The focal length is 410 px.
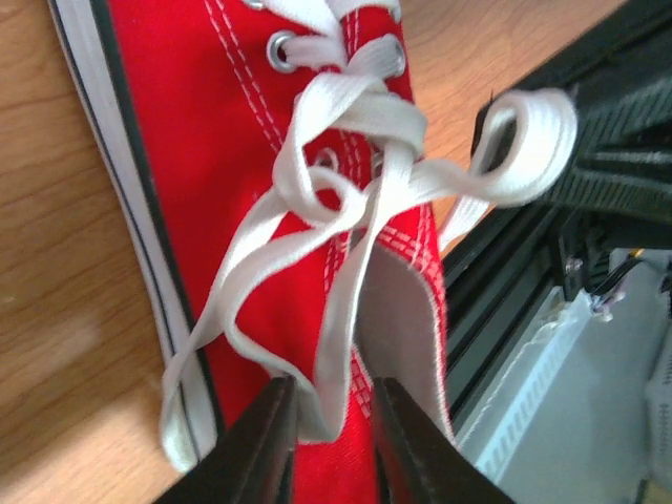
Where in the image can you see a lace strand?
(338, 327)

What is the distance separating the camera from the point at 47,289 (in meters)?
0.101

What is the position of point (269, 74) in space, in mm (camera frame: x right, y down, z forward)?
(-16, -45, 102)

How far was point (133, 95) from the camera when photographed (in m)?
0.086

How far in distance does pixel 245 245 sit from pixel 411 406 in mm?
46

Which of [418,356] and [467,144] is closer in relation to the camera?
[418,356]

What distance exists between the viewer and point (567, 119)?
0.223ft

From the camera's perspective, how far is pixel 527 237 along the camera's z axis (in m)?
0.288

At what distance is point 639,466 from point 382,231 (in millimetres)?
710

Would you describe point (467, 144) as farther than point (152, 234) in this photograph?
Yes

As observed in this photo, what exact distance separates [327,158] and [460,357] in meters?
0.178

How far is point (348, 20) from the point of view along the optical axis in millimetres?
98

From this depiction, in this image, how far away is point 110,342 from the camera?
0.111 meters

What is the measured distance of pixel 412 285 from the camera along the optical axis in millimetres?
102

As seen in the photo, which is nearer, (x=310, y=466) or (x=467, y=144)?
(x=310, y=466)

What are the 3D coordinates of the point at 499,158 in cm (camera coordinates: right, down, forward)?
(3.2, -1.8, 7.8)

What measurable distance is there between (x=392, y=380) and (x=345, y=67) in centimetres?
7.2

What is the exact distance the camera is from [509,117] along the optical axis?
0.074 meters
